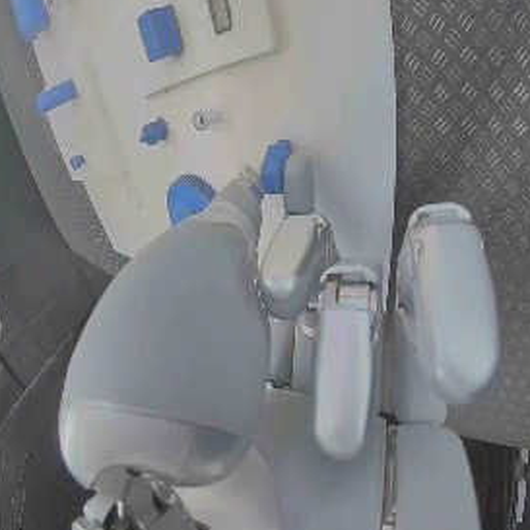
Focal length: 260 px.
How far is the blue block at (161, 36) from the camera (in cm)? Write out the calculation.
True span ≈ 2.2 cm
Endpoints: (154, 10), (167, 55)
Span in pixels = √((167 − 154)² + (55 − 10)²) = 47 px
Distance from the camera = focal length × true span ÷ span in pixels = 260 × 2.2 ÷ 47 = 12.2 cm
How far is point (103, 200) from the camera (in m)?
0.317
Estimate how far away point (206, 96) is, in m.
0.148
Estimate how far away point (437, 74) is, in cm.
8.4
